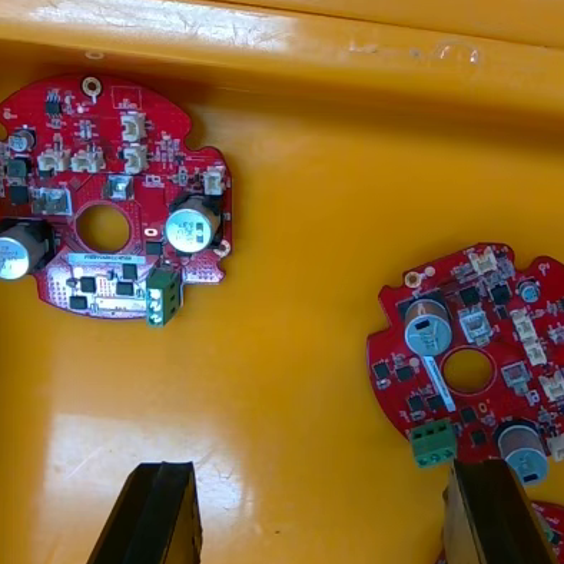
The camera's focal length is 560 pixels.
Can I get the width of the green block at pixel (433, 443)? 1.7 cm
